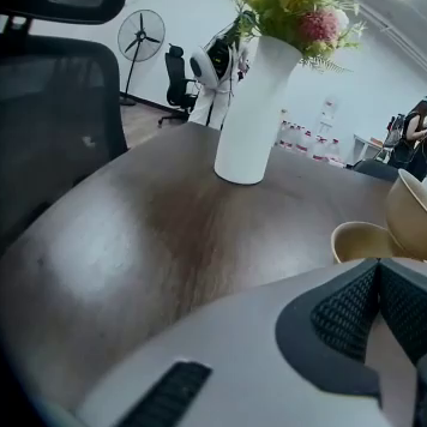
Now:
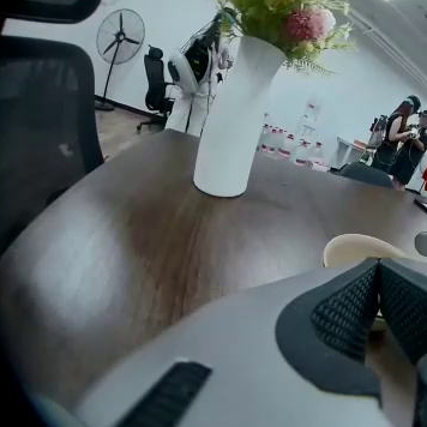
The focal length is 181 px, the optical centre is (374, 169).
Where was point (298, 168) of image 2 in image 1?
[313, 162]
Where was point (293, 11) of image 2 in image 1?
[307, 12]
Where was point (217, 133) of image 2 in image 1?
[236, 126]
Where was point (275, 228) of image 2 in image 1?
[288, 214]
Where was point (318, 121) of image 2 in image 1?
[335, 119]
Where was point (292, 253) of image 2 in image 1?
[302, 237]
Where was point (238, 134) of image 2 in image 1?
[256, 127]
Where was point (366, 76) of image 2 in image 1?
[383, 74]
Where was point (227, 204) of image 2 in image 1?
[244, 190]
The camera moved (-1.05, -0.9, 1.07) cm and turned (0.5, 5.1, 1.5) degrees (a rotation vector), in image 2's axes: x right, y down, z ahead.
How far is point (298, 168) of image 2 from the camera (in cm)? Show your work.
In image 1: (313, 162)
Lens distortion: small
With the camera's turn undone = (313, 162) rotated by (-0.5, -5.1, -1.5) degrees = (294, 165)
Parallax in x = 294 - 298 = -4 px, too small to triangulate
Depth by eye ~ 52.8 cm
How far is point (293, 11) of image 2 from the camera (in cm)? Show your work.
In image 1: (307, 12)
Lens distortion: too large to triangulate
Depth by eye ~ 16.7 cm
